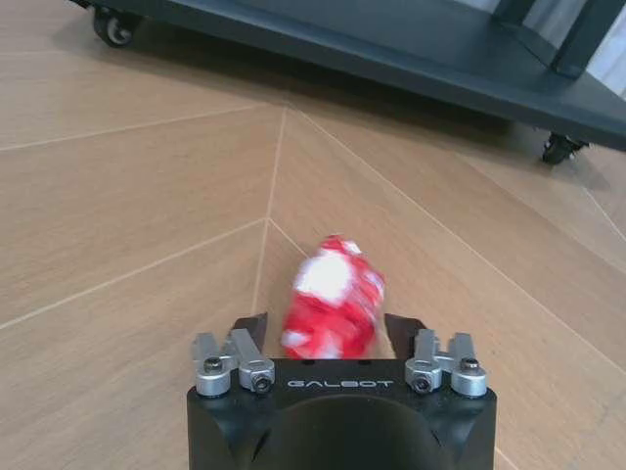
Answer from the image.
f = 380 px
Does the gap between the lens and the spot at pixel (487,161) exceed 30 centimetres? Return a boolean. true
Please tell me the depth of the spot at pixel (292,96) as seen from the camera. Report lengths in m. It's roughly 0.429 metres from the lens.
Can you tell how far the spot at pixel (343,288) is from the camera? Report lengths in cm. 21.0 centimetres.
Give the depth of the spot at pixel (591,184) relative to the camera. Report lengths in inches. Maybe 19.6 inches.
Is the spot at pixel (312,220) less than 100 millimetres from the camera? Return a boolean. false
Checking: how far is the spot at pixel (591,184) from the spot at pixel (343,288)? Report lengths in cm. It comes to 46.4 centimetres.
